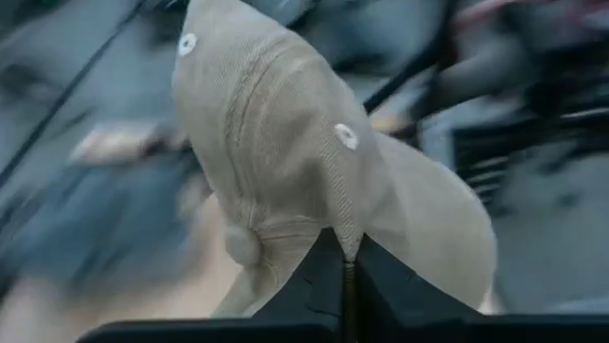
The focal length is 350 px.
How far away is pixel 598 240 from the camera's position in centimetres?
132.5

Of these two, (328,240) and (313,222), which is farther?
(313,222)

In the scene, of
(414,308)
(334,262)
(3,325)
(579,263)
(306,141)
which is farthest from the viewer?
(579,263)

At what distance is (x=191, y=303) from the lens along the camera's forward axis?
48.8cm

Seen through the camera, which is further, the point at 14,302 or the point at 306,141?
the point at 14,302

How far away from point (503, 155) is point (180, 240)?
2.160 feet

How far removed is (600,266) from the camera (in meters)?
1.253

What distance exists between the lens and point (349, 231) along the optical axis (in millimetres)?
100

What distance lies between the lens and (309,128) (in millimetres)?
111

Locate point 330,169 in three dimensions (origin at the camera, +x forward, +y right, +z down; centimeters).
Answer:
(10.6, 0.8, -0.1)

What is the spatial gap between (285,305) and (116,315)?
20.55 inches

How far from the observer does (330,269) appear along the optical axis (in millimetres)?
77

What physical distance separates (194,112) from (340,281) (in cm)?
8.4

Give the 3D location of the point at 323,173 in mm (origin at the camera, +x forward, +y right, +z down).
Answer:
(107, 6, 1)

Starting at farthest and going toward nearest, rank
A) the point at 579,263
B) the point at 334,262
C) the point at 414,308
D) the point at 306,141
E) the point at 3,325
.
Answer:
the point at 579,263 > the point at 3,325 > the point at 306,141 > the point at 334,262 > the point at 414,308

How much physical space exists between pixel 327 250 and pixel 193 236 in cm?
46.0

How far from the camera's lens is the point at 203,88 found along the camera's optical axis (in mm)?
123

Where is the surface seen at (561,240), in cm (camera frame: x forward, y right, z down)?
(133.4, 101.1, 27.3)

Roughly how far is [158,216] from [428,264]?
1.457 feet

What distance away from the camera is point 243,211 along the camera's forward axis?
13.0 cm

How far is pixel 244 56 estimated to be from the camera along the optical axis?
116 mm

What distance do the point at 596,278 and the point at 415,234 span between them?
60.39 inches

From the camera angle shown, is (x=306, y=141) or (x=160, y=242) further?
(x=160, y=242)
